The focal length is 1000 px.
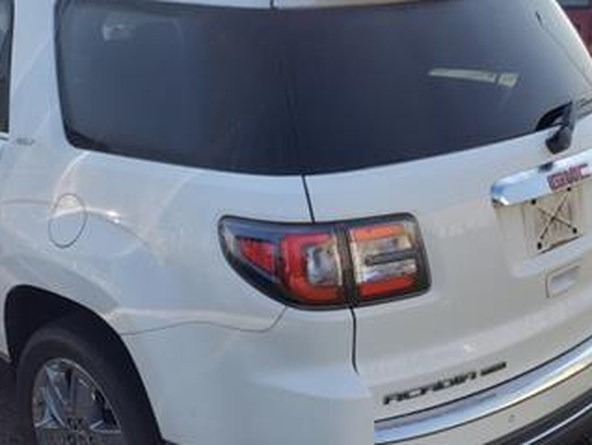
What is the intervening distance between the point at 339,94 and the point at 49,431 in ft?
4.98

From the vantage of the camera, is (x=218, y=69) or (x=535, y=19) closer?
(x=218, y=69)

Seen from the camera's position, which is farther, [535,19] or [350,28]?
[535,19]

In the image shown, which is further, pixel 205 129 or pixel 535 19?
pixel 535 19

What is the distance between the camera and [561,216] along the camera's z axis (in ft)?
9.50

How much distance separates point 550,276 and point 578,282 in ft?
0.58

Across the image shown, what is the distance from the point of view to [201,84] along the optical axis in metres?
2.69

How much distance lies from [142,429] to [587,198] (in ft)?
4.80

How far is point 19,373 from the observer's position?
329cm

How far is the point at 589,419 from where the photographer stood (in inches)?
121

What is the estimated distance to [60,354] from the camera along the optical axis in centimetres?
306

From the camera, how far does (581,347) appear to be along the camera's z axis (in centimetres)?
304

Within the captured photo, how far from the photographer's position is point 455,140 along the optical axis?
271cm

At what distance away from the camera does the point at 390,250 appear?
2.49 metres

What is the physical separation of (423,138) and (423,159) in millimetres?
70

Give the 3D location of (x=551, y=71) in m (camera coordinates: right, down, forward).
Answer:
(0.78, -0.46, 3.15)

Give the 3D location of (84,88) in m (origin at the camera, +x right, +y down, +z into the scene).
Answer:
(-0.64, -0.41, 3.02)

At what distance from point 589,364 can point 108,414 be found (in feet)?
4.75

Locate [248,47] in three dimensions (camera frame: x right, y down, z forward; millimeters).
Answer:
(-125, -455, 2625)

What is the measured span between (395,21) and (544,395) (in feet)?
3.68

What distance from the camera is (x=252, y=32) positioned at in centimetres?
263
